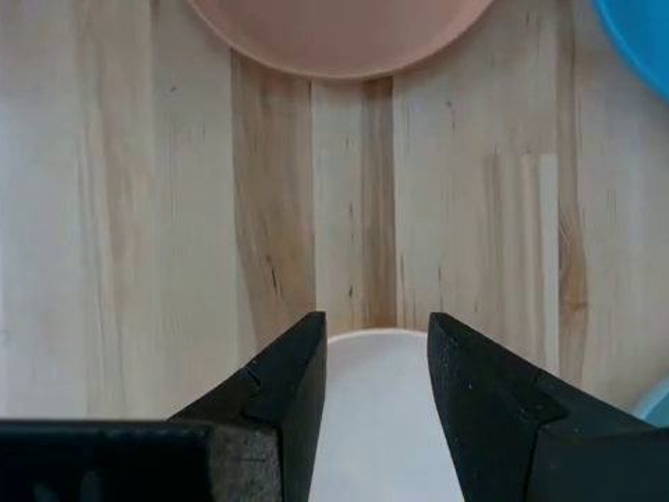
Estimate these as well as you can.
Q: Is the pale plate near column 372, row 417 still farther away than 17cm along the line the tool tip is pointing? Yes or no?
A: no
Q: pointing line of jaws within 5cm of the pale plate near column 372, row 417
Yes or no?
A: no
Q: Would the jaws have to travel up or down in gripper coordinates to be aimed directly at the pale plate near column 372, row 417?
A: down
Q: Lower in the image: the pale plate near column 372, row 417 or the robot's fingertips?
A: the pale plate near column 372, row 417
